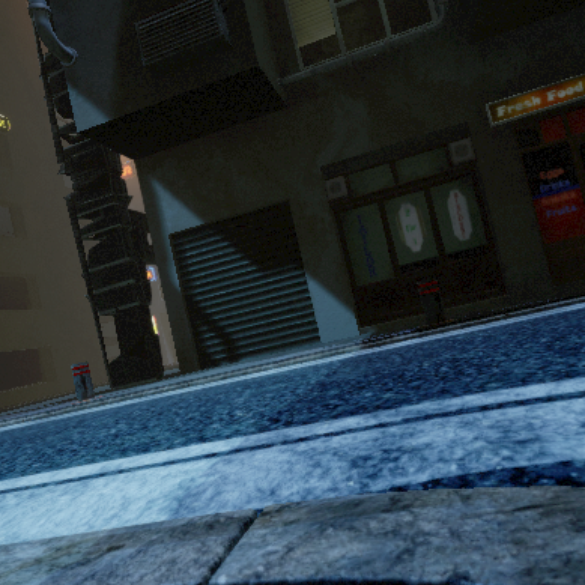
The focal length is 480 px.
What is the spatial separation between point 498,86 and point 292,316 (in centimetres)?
484

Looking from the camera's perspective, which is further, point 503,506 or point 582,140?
point 582,140

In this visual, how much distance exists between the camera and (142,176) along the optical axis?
29.3 ft

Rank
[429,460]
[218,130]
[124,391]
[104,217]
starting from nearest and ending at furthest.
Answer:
[429,460] → [124,391] → [218,130] → [104,217]

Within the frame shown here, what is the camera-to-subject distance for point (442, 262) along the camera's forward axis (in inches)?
310

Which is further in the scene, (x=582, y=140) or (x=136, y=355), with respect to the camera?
(x=136, y=355)

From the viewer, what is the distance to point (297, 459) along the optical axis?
4.53 feet

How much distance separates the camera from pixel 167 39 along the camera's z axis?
22.2ft

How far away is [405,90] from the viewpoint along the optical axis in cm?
774

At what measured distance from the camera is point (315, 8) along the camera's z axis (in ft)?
27.0

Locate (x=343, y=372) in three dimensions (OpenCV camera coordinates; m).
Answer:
(0.36, 0.57, 3.37)

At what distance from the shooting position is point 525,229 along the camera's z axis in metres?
7.23

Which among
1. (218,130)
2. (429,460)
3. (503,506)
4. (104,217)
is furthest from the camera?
(104,217)

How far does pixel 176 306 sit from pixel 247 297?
1320 mm

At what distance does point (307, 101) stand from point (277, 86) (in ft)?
2.02

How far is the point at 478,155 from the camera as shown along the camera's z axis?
7426 millimetres

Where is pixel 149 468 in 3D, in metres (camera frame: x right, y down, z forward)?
(-0.51, 0.63, 1.73)

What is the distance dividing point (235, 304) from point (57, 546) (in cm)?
750

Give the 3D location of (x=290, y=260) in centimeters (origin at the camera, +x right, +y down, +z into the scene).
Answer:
(-2, -53, 827)

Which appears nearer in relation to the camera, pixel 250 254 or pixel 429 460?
pixel 429 460

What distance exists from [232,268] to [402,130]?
3.65 metres

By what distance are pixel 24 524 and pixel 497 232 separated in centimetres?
727

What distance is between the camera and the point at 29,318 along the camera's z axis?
765 inches
